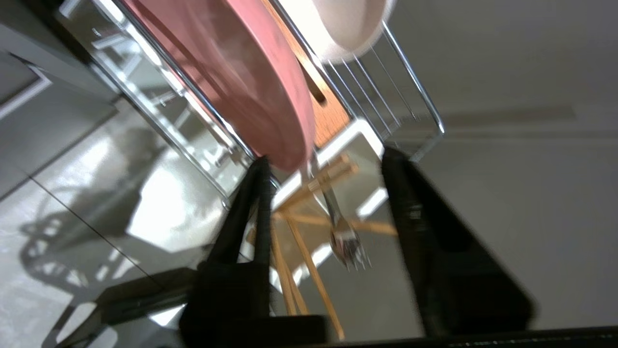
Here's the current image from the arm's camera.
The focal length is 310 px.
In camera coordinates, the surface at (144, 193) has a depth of 0.75 meters.
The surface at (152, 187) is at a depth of 0.76 meters.
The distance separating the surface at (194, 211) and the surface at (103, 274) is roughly 0.24 meters.
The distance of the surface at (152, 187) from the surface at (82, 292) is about 0.28 meters.
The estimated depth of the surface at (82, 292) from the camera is 0.72 meters.
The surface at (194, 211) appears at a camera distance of 0.78 meters.
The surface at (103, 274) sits 0.72 meters from the camera.
